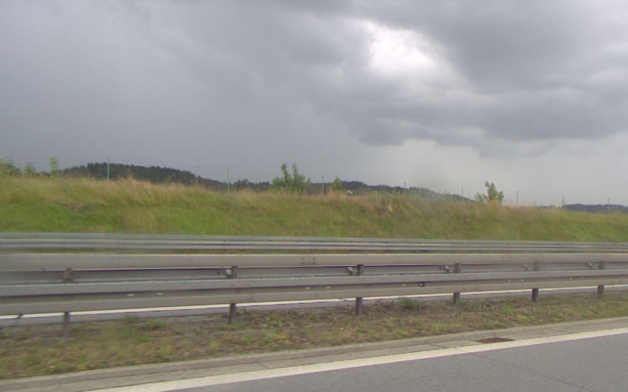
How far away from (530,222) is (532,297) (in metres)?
25.5

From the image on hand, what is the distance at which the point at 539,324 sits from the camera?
26.4 ft

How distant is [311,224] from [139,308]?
62.1 ft

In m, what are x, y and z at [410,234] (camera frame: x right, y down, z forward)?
(4.97, 1.92, 26.31)

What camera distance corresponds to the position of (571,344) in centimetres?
638

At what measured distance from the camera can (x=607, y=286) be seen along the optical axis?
38.0ft

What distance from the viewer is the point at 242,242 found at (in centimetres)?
2271

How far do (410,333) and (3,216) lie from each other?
768 inches

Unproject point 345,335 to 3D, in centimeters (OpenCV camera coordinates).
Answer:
(43, 179, 689)

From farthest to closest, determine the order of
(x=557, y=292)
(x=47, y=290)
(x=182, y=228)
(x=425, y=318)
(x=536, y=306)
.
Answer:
(x=182, y=228)
(x=557, y=292)
(x=536, y=306)
(x=425, y=318)
(x=47, y=290)

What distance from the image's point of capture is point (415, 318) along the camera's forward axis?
794 cm

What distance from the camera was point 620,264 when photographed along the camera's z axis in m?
11.1

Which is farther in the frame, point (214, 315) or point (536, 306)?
point (536, 306)

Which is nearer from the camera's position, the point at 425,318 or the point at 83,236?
the point at 425,318

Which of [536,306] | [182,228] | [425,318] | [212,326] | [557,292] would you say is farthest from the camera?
[182,228]

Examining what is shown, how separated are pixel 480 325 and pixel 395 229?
20.5 meters

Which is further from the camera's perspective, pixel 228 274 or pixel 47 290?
pixel 228 274

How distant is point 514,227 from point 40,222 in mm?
25706

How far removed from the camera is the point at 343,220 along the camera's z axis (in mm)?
27636

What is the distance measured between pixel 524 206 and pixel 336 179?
13.4 meters

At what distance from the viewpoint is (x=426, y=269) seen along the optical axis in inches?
355

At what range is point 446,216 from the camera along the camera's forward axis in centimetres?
3084

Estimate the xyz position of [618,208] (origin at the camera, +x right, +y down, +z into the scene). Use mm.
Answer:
(24255, 907, 39108)
